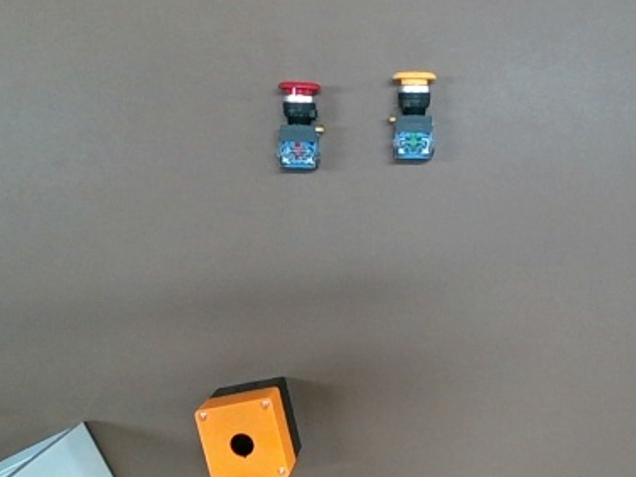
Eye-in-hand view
Input: Can you estimate how far the point at (x=569, y=42) is from the point at (x=323, y=54)? I need it in centimetres. No need to be exact.
Output: 23
Input: Distance between the point at (x=436, y=356) and the point at (x=550, y=255) please
I need it in centimetres. No need to be exact.
Output: 15
Input: Find the real distance, not the image one, between the point at (x=233, y=359) and the point at (x=150, y=375). I need it in centimetres. No need to be exact.
Output: 9
